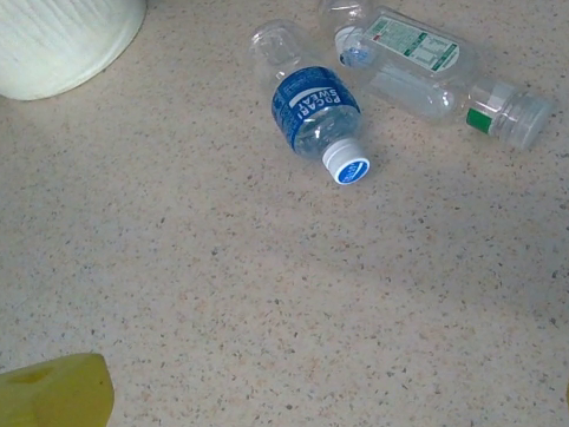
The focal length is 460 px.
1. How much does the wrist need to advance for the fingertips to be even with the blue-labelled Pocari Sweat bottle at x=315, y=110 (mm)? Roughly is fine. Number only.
271
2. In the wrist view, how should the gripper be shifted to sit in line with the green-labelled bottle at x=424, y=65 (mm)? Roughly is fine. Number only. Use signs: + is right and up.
(+66, +14)
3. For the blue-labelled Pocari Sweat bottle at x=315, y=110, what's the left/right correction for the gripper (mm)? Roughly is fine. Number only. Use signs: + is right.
-14
